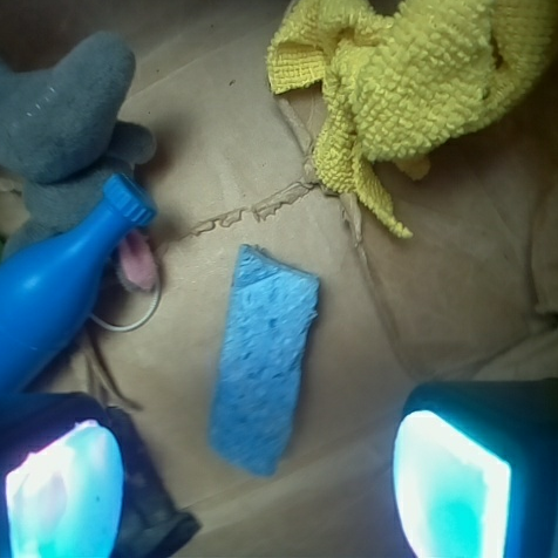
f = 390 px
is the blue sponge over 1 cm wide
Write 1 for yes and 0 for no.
1
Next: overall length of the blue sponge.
6.4 cm
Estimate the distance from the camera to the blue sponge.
12.1 cm
